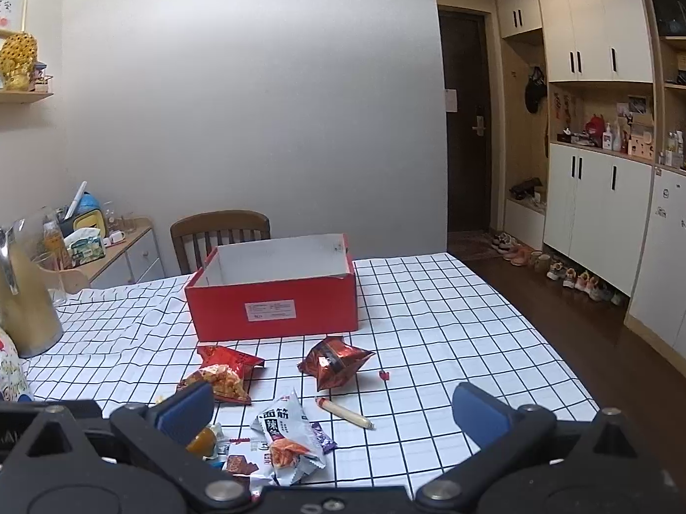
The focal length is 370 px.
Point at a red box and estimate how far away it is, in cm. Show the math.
Location: (292, 286)
Opposite edges: (186, 294), (355, 282)
Size in pixels = sqrt((355 - 186)^2 + (294 - 282)^2) = 169 px
True size ≈ 27.4 cm
Distance from the camera = focal length * true size / size in pixels = 370 * 27.4 / 169 = 60.0 cm
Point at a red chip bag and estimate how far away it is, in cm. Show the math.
Location: (333, 362)
Opposite edges: (317, 344), (352, 377)
Size in pixels = sqrt((352 - 317)^2 + (377 - 344)^2) = 48 px
True size ≈ 6.4 cm
Distance from the camera = focal length * true size / size in pixels = 370 * 6.4 / 48 = 49.3 cm
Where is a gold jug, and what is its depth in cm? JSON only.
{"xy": [28, 315], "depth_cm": 56.5}
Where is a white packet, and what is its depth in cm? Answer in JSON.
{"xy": [283, 422], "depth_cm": 39.2}
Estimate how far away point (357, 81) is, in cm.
127.0
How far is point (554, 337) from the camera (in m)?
1.752
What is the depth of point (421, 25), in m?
1.173
